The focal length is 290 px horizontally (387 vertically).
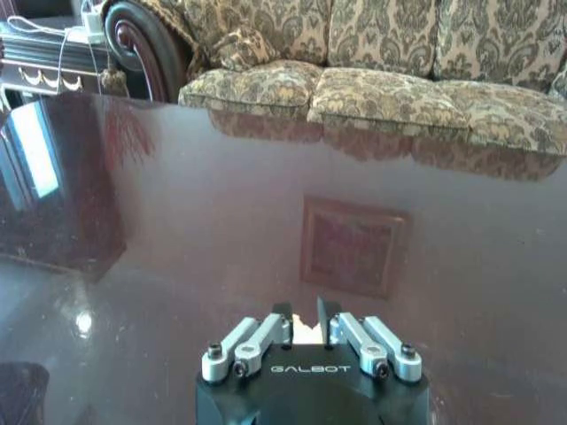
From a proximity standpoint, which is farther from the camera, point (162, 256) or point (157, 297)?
point (162, 256)

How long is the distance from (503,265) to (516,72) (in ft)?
4.583

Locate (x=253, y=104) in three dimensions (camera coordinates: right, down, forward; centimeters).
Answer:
(-12.7, -31.2, 108.3)

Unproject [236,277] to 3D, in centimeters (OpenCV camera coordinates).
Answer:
(-5.9, 5.3, 32.6)

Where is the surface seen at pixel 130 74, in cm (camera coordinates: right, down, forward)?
(-67.3, -45.1, 122.4)

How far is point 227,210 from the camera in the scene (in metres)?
0.422

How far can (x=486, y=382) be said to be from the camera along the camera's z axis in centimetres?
24.7

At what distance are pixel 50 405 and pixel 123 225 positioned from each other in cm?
19.9

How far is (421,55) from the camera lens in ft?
4.706

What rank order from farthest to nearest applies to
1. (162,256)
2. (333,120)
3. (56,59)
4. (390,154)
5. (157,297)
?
1. (56,59)
2. (333,120)
3. (390,154)
4. (162,256)
5. (157,297)

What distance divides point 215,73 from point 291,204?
89.4 cm

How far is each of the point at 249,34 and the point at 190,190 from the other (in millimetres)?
1045

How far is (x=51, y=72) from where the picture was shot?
136.9 cm

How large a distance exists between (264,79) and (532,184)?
2.952ft

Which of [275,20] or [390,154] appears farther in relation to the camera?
[275,20]

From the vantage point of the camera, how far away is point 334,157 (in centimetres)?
57.1

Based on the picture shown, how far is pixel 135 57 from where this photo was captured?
116.8 cm

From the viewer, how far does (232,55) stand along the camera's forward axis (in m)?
1.224

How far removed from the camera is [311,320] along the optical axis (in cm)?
27.7

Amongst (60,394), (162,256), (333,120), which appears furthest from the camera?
(333,120)

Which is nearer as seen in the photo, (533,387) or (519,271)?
(533,387)

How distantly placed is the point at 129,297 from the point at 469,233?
1.437ft

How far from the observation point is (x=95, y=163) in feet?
1.663
